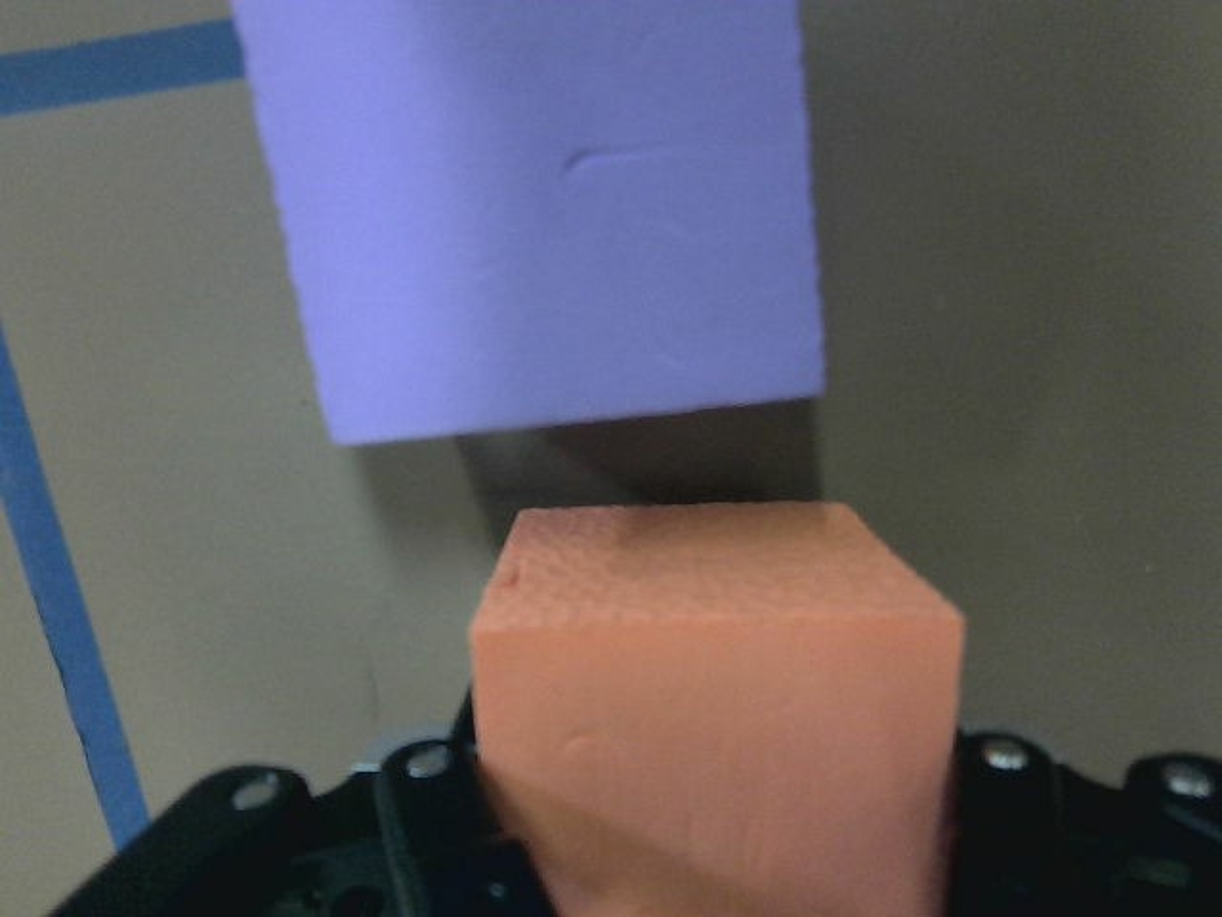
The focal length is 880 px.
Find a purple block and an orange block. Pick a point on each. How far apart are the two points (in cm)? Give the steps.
Purple block: at (543, 211), depth ≈ 9.7 cm
Orange block: at (716, 705), depth ≈ 10.8 cm
Gap across the image ≈ 6.1 cm
Depth gap = 10.8 - 9.7 = 1.1 cm
Straight-line distance = √(gap across the image² + depth gap²) = √(6.1² + 1.1²) = 6.2 cm
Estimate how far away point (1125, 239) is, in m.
0.155
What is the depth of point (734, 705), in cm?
10.8
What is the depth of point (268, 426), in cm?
16.2
